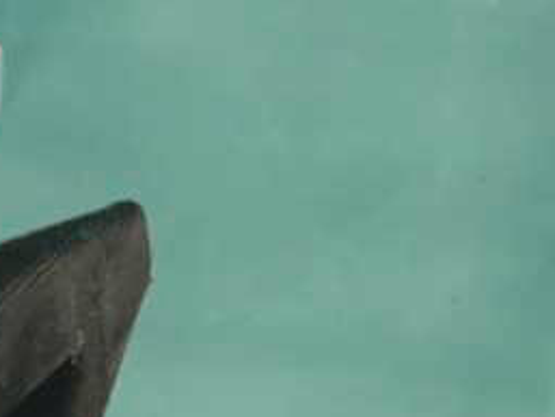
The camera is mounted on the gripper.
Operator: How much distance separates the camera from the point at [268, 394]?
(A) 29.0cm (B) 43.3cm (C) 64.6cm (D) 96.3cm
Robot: B
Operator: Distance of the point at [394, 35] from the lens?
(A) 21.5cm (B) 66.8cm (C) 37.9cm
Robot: C
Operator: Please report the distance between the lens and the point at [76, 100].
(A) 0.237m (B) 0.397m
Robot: B
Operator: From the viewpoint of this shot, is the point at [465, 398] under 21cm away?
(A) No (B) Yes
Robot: A
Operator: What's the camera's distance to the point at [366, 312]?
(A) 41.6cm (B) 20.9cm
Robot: A
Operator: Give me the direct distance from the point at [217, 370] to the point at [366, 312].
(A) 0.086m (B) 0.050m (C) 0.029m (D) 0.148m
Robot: B
